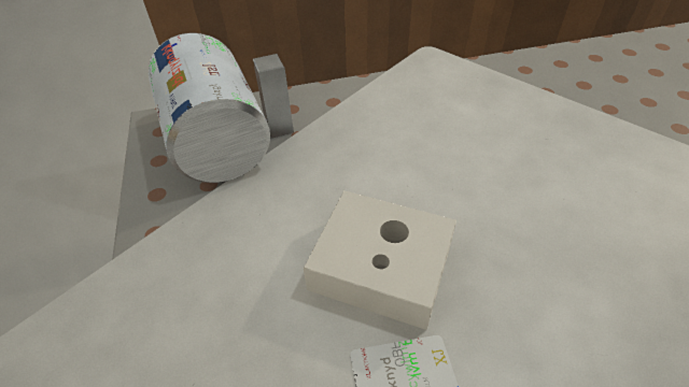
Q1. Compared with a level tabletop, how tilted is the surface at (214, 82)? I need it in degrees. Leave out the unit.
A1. 15

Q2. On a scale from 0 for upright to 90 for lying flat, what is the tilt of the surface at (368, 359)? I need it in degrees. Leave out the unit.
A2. 90

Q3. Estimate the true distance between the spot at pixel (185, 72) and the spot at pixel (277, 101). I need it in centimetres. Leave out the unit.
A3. 7.3

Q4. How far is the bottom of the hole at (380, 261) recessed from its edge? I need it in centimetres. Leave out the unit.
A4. 1.2

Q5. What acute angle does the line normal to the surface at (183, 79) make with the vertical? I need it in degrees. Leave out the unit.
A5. 16

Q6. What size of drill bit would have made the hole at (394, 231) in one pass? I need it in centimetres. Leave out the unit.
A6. 1.8

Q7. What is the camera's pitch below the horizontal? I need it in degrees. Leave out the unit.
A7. 47

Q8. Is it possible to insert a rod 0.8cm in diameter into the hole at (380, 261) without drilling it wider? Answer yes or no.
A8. yes

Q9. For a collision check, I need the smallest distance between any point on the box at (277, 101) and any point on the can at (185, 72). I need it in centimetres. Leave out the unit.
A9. 0.6

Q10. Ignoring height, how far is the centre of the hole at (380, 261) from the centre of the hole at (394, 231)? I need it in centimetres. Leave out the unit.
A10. 2.4

